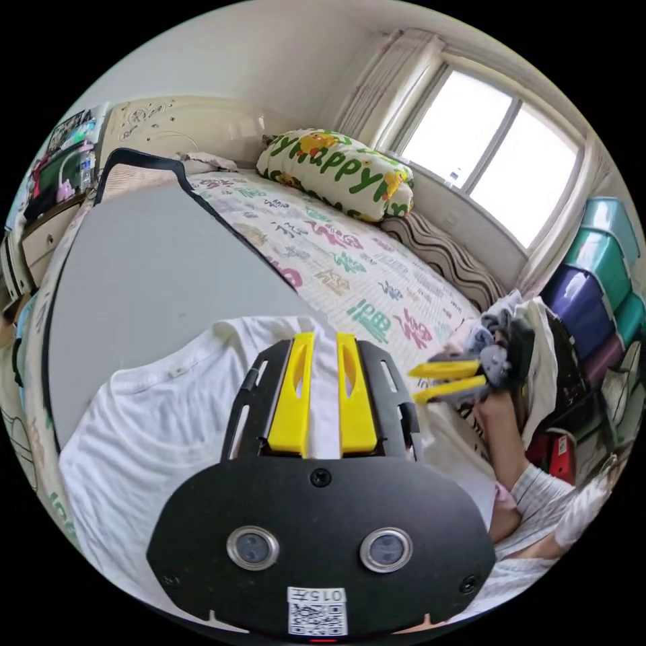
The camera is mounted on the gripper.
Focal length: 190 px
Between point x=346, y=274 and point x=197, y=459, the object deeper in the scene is point x=346, y=274.
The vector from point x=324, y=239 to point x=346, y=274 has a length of 21 centimetres.
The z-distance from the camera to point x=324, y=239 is 64 centimetres.
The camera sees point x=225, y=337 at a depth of 25 centimetres.
